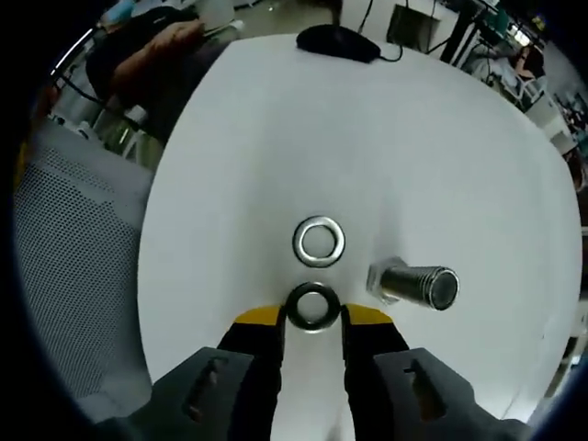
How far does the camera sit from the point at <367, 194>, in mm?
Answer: about 140 mm
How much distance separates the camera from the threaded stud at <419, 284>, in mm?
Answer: about 69 mm
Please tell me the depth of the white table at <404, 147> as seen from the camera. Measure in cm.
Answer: about 14.9 cm
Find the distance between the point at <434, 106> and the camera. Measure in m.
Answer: about 0.163 m
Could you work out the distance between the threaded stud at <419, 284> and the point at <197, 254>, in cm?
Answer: about 14.8 cm
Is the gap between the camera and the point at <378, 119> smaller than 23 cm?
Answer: yes
